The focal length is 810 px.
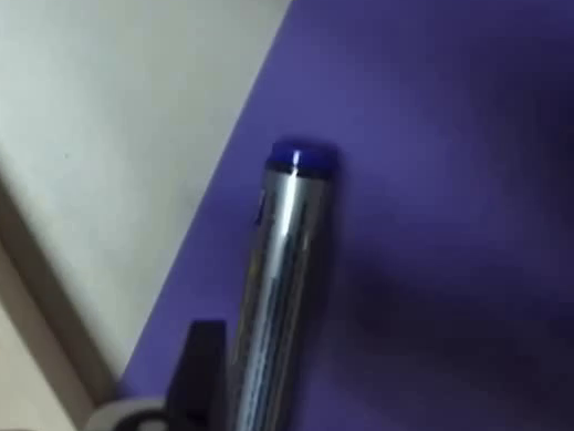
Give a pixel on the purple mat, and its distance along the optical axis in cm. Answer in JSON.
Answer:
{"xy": [459, 226], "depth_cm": 23.8}

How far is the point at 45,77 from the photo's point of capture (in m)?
0.222

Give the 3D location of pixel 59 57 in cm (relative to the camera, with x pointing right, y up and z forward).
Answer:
(-6.1, 4.2, 22.2)

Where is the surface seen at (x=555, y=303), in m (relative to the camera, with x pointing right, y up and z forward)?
(0.082, -0.027, 0.244)

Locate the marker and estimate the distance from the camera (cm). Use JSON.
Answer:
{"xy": [283, 291], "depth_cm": 22.6}

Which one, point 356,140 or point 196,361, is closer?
point 196,361

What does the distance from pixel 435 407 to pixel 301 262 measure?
0.214ft

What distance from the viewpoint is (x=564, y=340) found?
246 mm

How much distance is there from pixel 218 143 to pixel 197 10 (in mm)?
36

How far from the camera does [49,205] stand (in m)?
0.227

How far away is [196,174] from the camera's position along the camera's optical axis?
0.230 meters

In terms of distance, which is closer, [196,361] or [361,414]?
[196,361]

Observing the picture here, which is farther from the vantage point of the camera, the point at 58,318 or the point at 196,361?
the point at 58,318

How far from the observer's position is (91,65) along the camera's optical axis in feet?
0.731

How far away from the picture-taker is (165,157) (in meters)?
0.228

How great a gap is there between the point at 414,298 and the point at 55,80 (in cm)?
11.9

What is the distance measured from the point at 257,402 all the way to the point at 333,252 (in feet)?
0.160

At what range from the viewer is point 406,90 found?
0.759 ft

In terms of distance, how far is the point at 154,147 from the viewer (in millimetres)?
228
